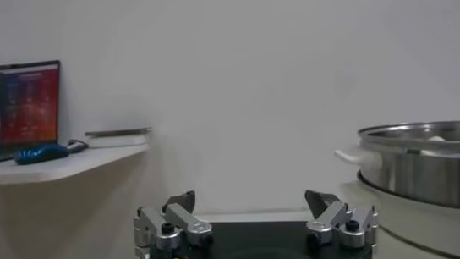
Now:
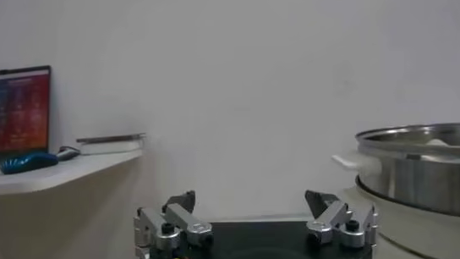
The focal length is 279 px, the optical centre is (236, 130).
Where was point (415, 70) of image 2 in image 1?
[418, 69]
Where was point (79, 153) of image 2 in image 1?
[88, 146]
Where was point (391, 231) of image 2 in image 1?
[390, 223]
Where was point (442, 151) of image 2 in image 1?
[441, 147]
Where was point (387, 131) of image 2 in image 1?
[389, 128]
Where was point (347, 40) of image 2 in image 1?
[351, 38]
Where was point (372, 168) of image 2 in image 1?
[373, 163]
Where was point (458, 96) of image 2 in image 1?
out of view
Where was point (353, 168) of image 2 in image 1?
[354, 162]
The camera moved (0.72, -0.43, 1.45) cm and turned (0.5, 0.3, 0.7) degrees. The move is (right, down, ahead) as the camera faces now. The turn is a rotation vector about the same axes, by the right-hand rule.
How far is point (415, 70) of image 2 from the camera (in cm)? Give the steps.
Match in image 1: (418, 69)
Lens distortion: small
Corrected for the turn = (418, 69) rotated by (-0.5, -0.3, -0.7) degrees = (415, 70)
Parallax in x = 415 - 415 = 0 px, too small to triangulate
Estimated depth ≈ 66.3 cm
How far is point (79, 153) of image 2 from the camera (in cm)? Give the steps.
Match in image 1: (88, 146)
Lens distortion: small
Corrected for the turn = (88, 146) rotated by (-0.5, -0.3, -0.7) degrees = (86, 150)
Parallax in x = 86 - 79 = 7 px, too small to triangulate
Estimated depth ≈ 64.6 cm
